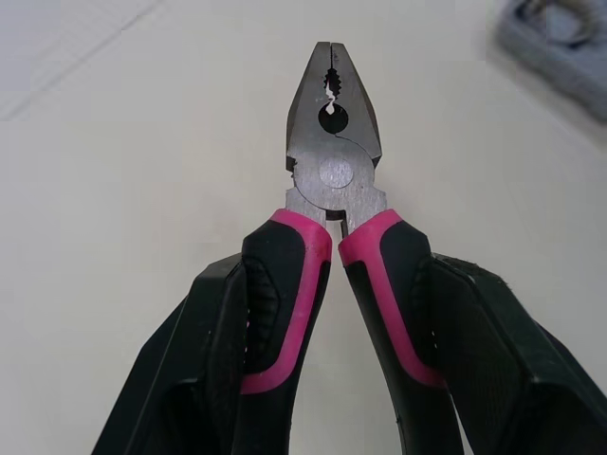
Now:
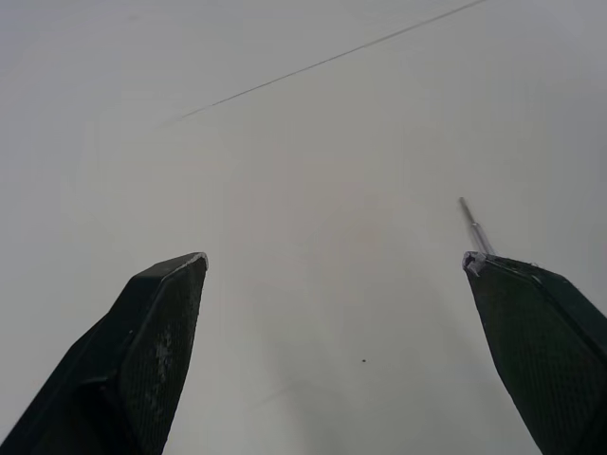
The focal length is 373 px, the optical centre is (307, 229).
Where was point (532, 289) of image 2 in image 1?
on the gripper
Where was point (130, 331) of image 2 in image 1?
on the gripper
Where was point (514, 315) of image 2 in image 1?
on the gripper
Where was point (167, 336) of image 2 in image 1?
on the gripper
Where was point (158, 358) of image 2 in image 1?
on the gripper
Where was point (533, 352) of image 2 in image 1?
on the gripper
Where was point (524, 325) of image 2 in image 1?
on the gripper
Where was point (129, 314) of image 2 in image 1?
on the gripper
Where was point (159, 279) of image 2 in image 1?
on the gripper
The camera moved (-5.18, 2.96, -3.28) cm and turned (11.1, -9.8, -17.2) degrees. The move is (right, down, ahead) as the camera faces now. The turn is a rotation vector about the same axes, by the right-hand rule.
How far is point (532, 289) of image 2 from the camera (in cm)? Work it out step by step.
Match in image 1: it moves with the camera, so can't triangulate
Depth by eye ≈ 7.3 cm
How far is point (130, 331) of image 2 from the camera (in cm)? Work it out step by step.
Match in image 1: it moves with the camera, so can't triangulate
Depth by eye ≈ 6.0 cm
